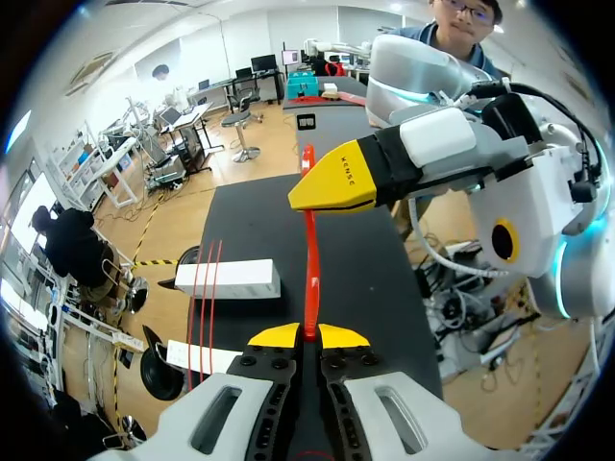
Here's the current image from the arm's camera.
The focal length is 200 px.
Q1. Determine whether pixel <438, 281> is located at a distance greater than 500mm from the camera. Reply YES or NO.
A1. YES

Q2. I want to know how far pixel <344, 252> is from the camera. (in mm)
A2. 612mm

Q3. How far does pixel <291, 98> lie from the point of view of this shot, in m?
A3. 1.539m

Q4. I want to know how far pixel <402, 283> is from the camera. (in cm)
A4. 54.0cm

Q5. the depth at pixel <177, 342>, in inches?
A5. 14.0in

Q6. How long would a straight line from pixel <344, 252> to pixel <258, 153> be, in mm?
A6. 2276mm

